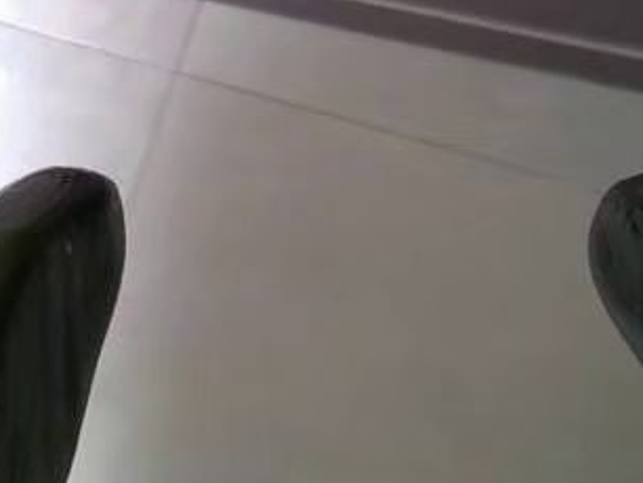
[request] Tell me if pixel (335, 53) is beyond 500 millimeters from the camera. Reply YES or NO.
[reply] YES.
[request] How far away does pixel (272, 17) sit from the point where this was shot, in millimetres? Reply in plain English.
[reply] The depth of pixel (272, 17) is 659 millimeters.
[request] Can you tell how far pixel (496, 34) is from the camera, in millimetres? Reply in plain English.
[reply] Looking through the camera, pixel (496, 34) is about 625 millimeters away.
